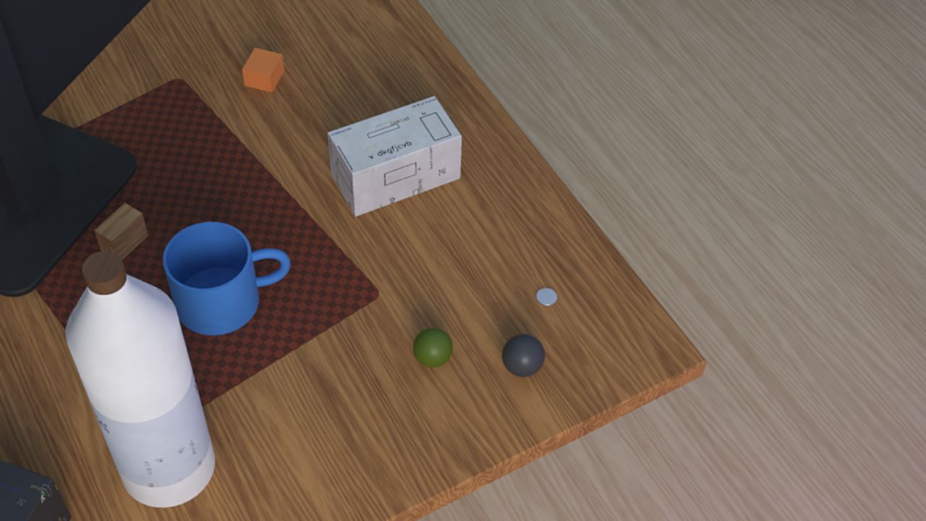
Please estimate how far the box at (x=395, y=155) lies from the mug at (x=213, y=267).
Answer: 0.22 meters
Is the mug at (x=213, y=267) more distant from the camera than 0.55 meters?
Answer: yes
How far off is the coin at (x=546, y=297) from whoever took this picture?
Answer: 1.34 meters
